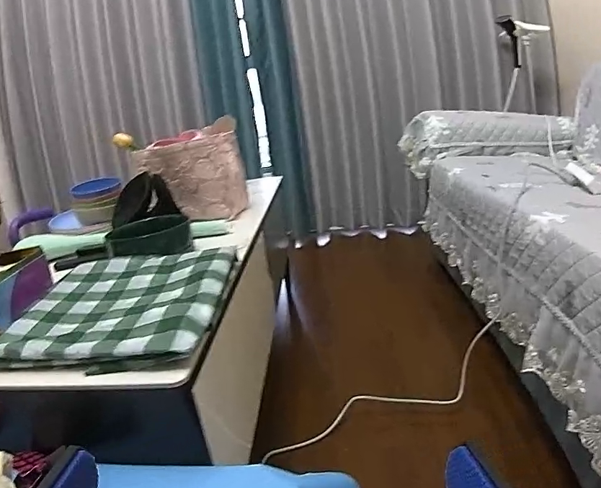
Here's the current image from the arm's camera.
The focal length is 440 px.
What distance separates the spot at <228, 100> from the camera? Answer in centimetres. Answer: 203.7
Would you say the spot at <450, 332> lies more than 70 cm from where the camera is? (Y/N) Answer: Y
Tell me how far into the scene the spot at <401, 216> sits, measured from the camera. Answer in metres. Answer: 2.201
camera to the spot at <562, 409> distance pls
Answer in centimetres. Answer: 62.5
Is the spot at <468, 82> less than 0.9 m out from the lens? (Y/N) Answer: N
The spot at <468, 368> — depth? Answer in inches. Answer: 38.9
